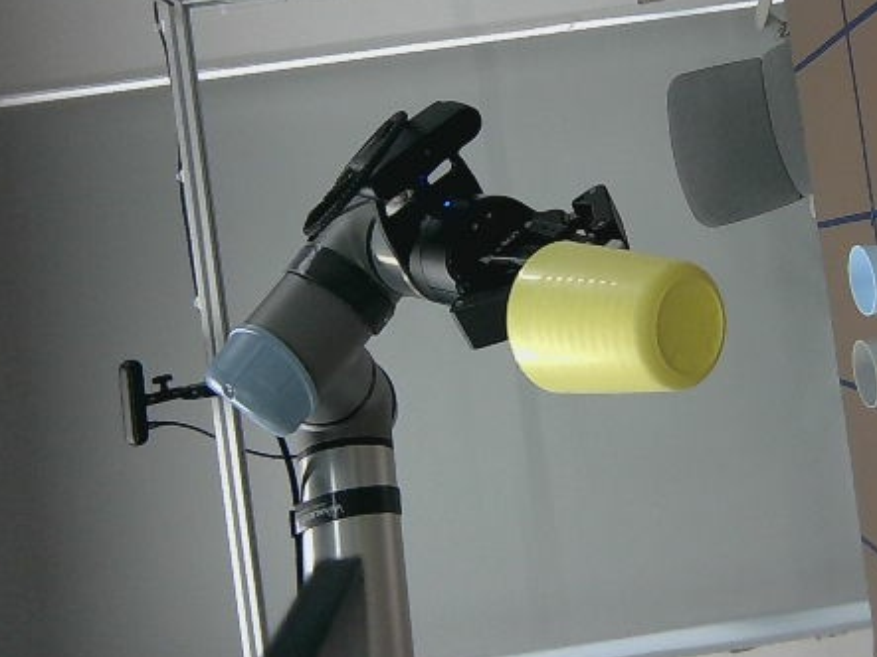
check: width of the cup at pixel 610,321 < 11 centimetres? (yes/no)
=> Yes.
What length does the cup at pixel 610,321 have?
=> About 12.6 centimetres.
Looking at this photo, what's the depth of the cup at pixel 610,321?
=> About 49.9 centimetres.
